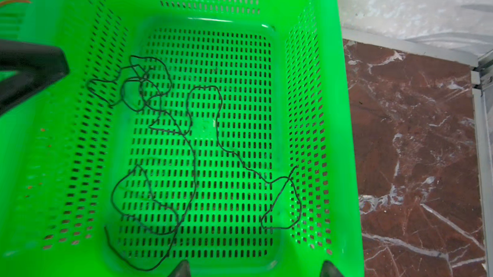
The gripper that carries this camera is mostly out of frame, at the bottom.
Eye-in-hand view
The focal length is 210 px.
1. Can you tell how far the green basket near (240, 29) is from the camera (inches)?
12 inches.
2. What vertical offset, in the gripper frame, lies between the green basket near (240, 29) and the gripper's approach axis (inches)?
4 inches up.
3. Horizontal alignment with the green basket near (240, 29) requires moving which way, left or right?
Left.
